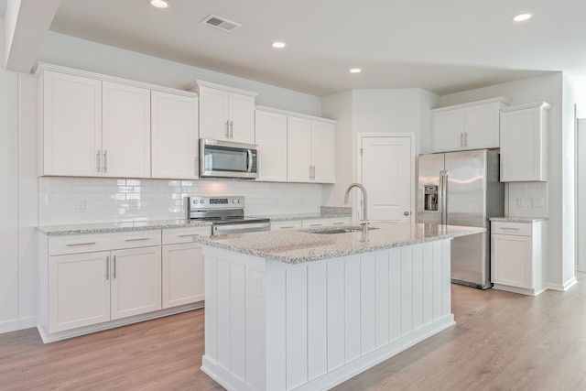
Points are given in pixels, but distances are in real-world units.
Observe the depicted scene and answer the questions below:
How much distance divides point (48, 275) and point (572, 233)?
19.3 feet

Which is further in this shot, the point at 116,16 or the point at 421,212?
the point at 421,212

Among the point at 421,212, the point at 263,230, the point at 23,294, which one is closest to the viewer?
the point at 23,294

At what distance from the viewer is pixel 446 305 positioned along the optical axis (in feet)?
10.9

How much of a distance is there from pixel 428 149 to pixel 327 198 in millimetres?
1617

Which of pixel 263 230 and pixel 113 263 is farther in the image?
pixel 263 230

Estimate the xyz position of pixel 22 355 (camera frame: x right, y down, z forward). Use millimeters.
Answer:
(-1963, 1163, 2742)

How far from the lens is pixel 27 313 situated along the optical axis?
332 centimetres

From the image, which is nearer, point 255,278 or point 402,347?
point 255,278

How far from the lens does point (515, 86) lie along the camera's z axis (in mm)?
4918

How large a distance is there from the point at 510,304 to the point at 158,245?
11.9 feet

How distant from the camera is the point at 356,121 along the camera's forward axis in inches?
211

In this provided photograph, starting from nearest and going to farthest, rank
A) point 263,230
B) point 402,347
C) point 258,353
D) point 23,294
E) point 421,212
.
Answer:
point 258,353 → point 402,347 → point 23,294 → point 263,230 → point 421,212

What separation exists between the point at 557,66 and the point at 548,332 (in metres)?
3.00

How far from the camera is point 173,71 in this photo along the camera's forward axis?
4219 mm

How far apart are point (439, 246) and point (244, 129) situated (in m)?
2.51

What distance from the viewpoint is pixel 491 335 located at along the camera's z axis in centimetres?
311

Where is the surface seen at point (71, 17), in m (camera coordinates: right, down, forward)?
(-1.86, -1.49, 3.18)

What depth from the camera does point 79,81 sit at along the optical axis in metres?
3.28

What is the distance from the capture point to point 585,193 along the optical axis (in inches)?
227

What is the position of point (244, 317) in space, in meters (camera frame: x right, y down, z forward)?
(-0.27, 0.69, 2.13)

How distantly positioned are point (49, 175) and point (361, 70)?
135 inches

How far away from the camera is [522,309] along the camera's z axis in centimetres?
381
